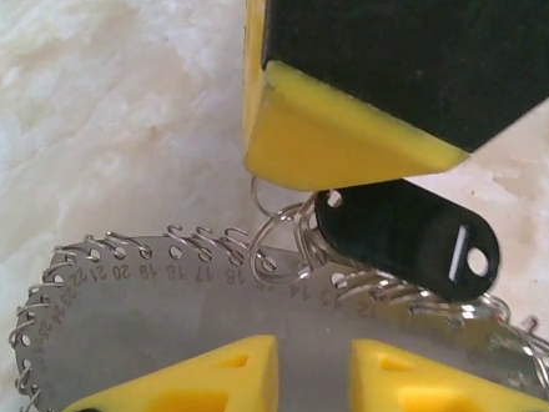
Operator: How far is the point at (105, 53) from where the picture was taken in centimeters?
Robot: Relative to the camera, the point at (105, 53) sits at a depth of 32.6 centimetres.
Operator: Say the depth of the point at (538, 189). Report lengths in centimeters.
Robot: From where the picture was taken, the point at (538, 189) is about 20.7 centimetres away.
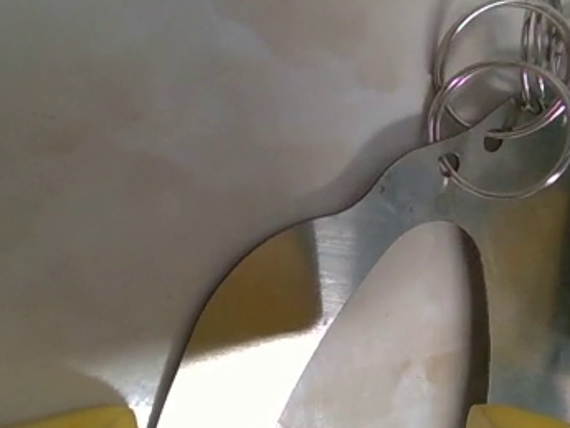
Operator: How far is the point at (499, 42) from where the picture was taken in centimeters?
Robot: Relative to the camera, the point at (499, 42) sits at a depth of 11.5 centimetres.
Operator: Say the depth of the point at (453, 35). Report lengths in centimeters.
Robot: From where the picture was taken, the point at (453, 35) is about 10.8 centimetres away.
